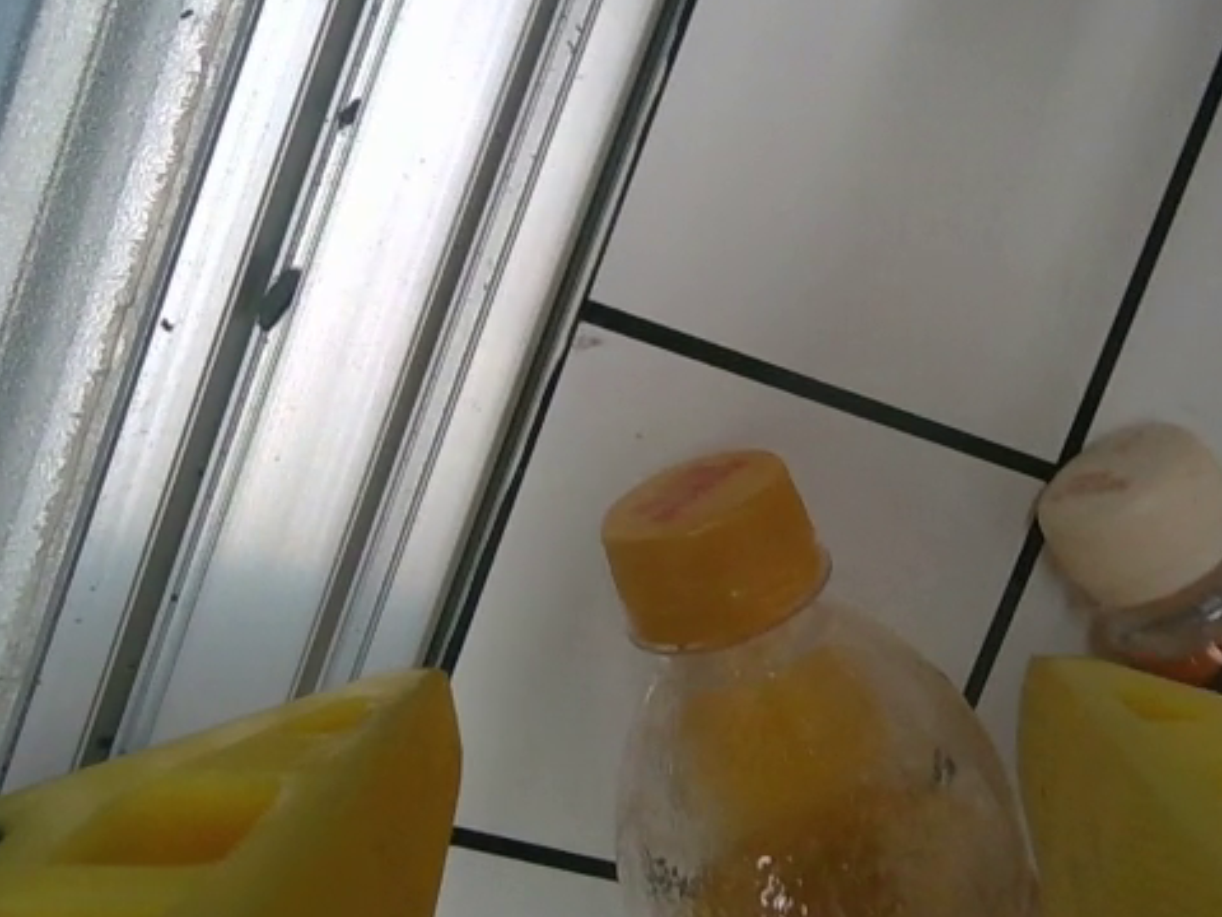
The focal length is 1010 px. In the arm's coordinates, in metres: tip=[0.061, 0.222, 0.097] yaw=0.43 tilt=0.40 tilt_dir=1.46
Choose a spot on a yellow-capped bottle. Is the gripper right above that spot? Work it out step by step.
Yellow-capped bottle: pixel (818, 790)
Going straight down, the gripper lands at: (650, 542)
Error right in the picture: about 0.021 m
Error up in the picture: about -0.034 m
Picture right, in the arm's axes = (cos(yaw), sin(yaw)) = (cos(0.43), sin(0.43)) = (0.909, 0.417)
Picture up, in the arm's axes = (-sin(yaw), cos(yaw)) = (-0.417, 0.909)
Move = error right * picture right + error up * picture up = 0.021 * (0.909, 0.417) + (-0.034) * (-0.417, 0.909) = (0.033, -0.022) m
Goal = tip + move = (0.061, 0.222) + (0.033, -0.022) = (0.094, 0.200) m
Distance to move = sqrt(0.033^2 + (-0.022)^2) = 0.040 m
Lined up (within 0.02 m)? 0.040 >= 0.02, so no
